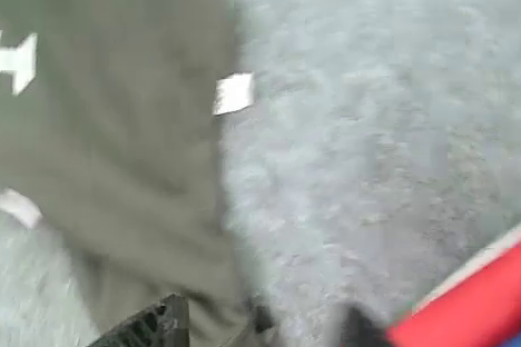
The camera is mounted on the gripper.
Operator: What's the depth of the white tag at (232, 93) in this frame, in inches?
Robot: Estimated at 9.5 inches.
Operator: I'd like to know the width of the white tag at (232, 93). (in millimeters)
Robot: Maybe 18 millimeters.
